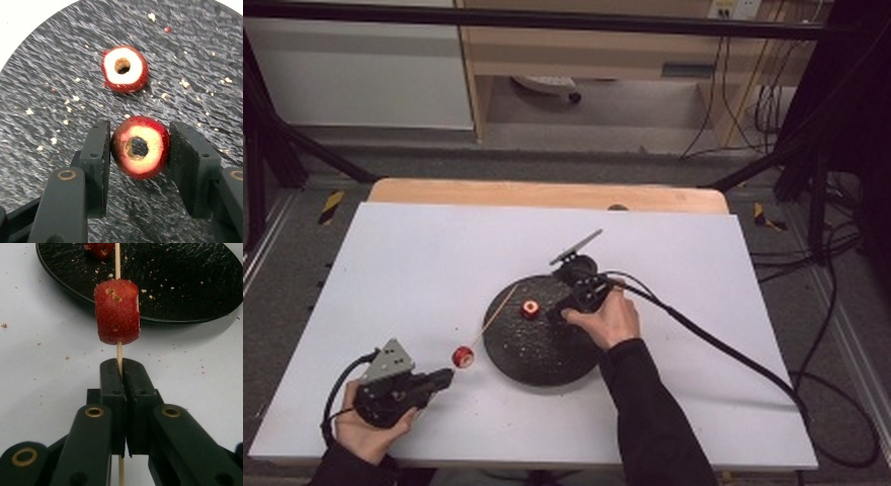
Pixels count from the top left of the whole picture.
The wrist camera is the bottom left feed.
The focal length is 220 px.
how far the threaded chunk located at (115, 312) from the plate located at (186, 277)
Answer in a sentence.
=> The threaded chunk located at (115, 312) and the plate located at (186, 277) are 18 centimetres apart.
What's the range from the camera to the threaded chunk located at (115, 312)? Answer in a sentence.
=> The threaded chunk located at (115, 312) appears at a camera distance of 8 centimetres.
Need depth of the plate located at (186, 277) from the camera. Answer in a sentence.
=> The distance from the camera to the plate located at (186, 277) is 22 centimetres.
